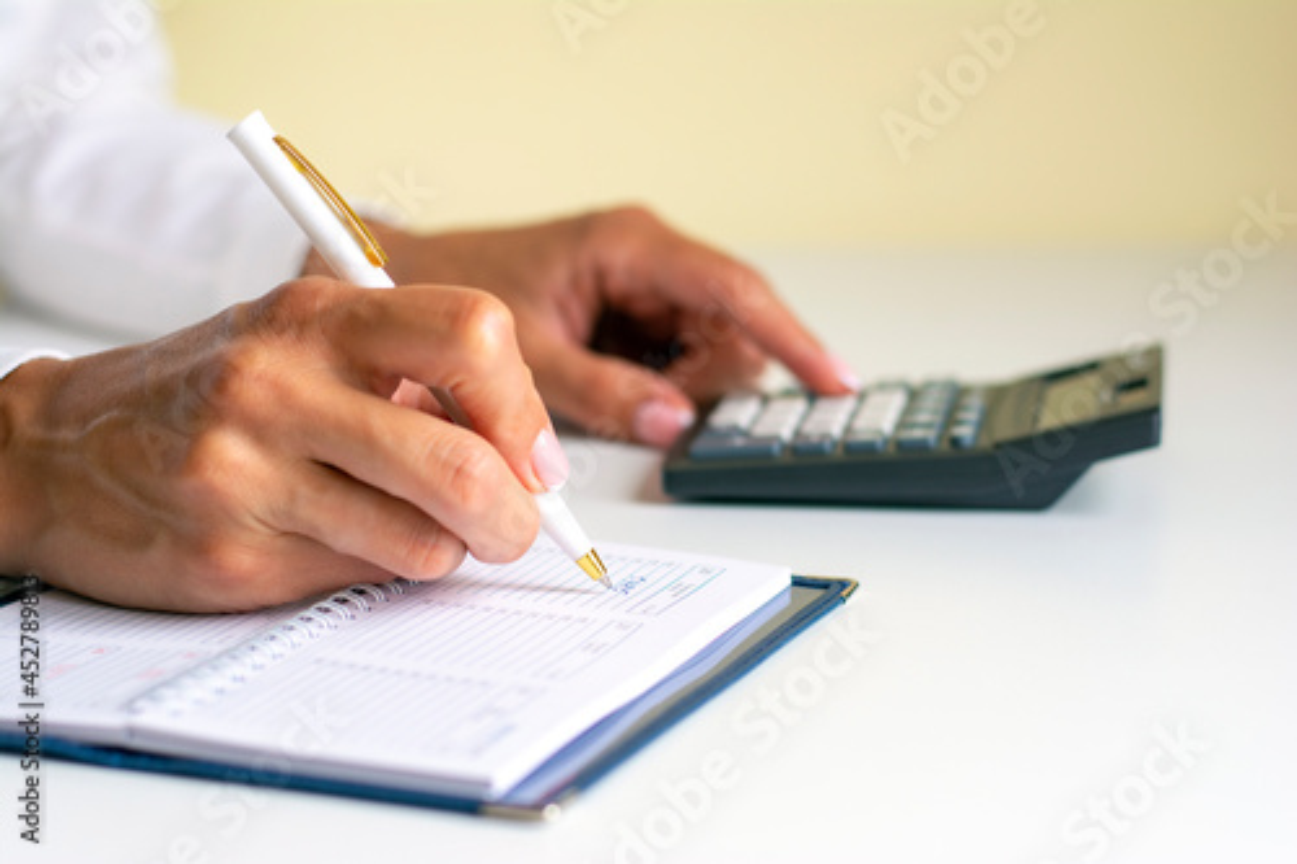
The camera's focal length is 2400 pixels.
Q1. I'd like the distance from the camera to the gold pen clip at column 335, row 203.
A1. ~52.8 centimetres

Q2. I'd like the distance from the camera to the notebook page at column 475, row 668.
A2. ~48.7 centimetres

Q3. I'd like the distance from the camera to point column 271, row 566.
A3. ~52.3 centimetres

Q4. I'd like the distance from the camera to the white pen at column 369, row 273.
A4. ~52.7 centimetres

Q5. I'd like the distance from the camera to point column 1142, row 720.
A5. ~48.2 centimetres

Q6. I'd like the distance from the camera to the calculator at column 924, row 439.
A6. ~63.1 centimetres

